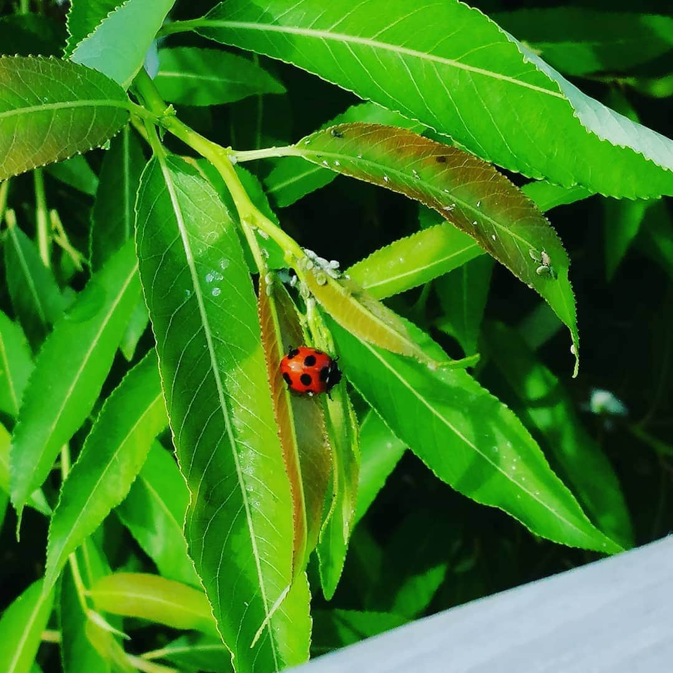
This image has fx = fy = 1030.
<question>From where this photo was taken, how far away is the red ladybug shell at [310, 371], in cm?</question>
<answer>It's 11.7 centimeters away.</answer>
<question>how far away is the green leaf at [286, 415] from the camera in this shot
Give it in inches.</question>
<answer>Roughly 4.7 inches.</answer>
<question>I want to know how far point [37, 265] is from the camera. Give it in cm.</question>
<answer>It's 18.7 centimeters away.</answer>
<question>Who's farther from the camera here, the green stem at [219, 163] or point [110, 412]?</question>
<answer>It would be point [110, 412].</answer>
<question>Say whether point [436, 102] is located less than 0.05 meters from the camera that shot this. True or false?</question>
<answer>false</answer>
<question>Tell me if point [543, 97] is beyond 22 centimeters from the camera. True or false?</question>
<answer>false</answer>
